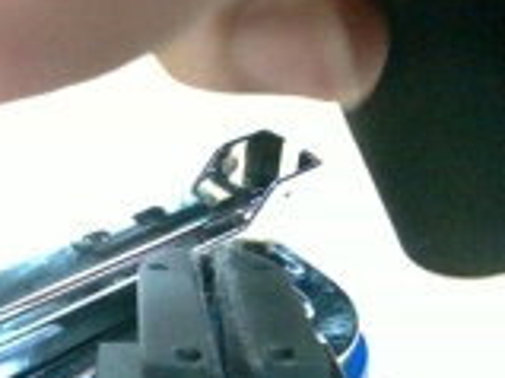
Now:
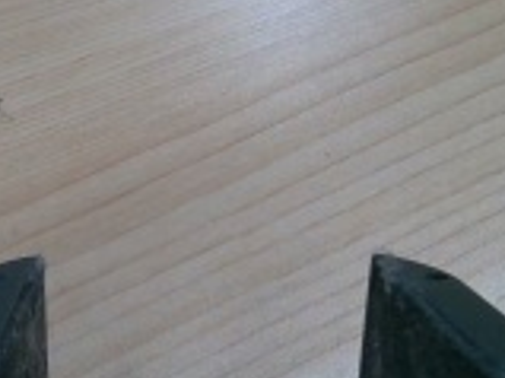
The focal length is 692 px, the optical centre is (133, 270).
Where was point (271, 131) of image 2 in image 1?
out of view
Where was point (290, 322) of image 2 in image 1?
out of view
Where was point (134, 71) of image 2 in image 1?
out of view
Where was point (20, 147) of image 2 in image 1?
out of view
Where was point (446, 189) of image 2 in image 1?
out of view
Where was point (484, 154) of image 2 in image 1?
out of view
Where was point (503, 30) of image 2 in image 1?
out of view
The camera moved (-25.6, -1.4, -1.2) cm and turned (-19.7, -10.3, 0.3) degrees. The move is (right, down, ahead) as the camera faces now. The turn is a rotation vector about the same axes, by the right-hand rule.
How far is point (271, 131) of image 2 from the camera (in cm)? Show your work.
Same point in image 1: out of view, so can't triangulate
Estimated depth ≈ 18.9 cm
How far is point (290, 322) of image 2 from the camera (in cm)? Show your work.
Same point in image 1: out of view, so can't triangulate
Estimated depth ≈ 15.7 cm
